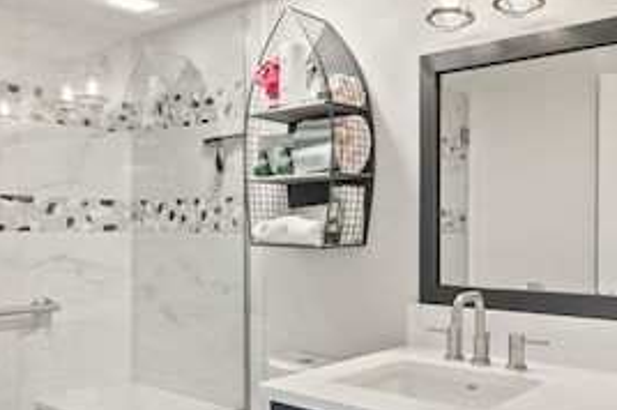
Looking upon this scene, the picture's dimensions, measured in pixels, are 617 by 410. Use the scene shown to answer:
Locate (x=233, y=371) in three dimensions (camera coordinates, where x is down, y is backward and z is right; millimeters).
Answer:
(707, -2648, -278)

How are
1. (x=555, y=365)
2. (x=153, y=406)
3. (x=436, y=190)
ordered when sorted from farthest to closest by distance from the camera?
(x=153, y=406)
(x=436, y=190)
(x=555, y=365)

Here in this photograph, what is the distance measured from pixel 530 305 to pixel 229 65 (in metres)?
1.70

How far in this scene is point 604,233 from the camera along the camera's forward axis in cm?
153

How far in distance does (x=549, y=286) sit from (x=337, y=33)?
4.01ft

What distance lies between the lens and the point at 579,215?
5.26 feet

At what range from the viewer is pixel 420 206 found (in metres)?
2.00

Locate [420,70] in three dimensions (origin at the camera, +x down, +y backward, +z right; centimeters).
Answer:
(-45, -203, 39)

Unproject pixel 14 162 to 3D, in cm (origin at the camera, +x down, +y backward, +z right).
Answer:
(-13, -251, -97)

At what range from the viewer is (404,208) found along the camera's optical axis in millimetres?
2058

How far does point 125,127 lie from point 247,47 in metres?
0.60

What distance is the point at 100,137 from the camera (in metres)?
2.73

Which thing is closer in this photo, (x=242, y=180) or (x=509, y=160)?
(x=509, y=160)

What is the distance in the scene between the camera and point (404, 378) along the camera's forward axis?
1.75 metres

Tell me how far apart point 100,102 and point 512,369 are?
198 centimetres

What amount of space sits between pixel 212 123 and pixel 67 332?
1.00 m

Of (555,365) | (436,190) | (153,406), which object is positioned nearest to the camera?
(555,365)

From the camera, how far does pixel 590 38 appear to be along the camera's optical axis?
158cm

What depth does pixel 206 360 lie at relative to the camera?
2.70 metres

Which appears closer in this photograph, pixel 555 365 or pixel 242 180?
pixel 555 365

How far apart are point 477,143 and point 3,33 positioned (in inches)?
66.3

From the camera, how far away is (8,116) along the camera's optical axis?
2.51 m

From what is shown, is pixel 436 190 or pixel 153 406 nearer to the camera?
pixel 436 190
